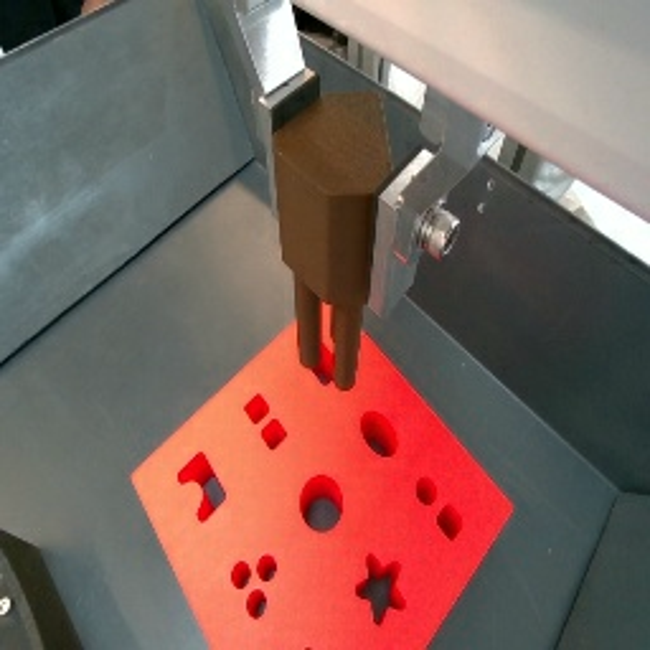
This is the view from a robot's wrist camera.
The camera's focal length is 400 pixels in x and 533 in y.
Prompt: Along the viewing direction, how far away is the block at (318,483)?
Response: 346 millimeters

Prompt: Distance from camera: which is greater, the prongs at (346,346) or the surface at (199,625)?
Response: the surface at (199,625)

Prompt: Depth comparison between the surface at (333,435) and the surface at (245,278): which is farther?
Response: the surface at (245,278)

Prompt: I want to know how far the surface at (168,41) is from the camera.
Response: 510 millimeters

